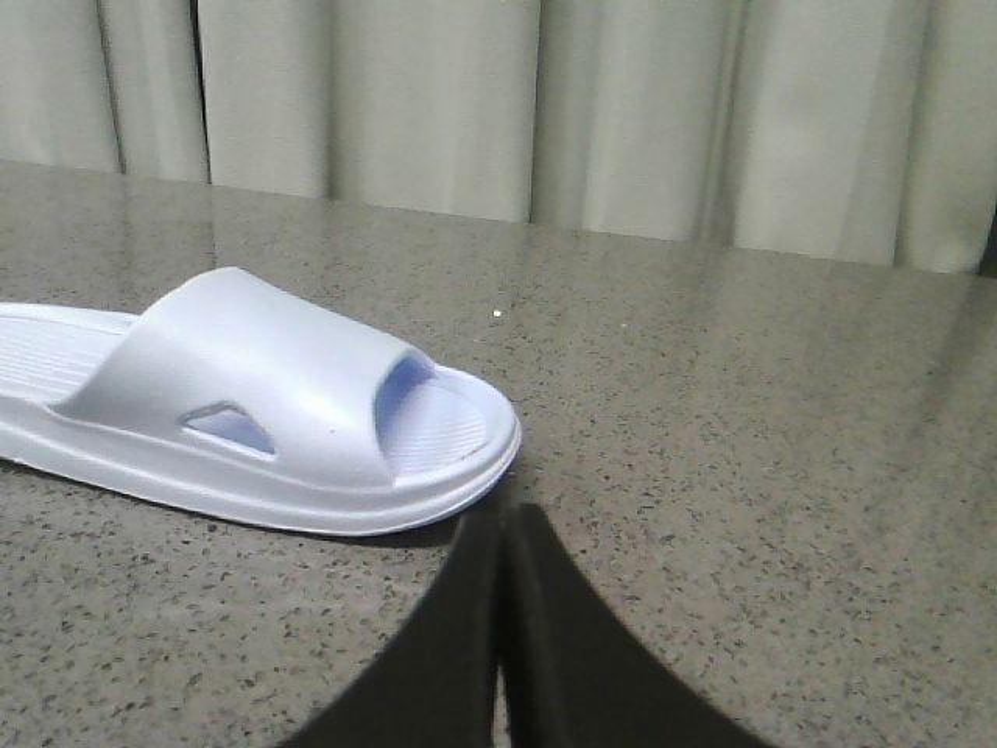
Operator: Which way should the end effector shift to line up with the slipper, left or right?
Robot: left
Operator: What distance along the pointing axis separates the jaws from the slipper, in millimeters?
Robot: 123 mm
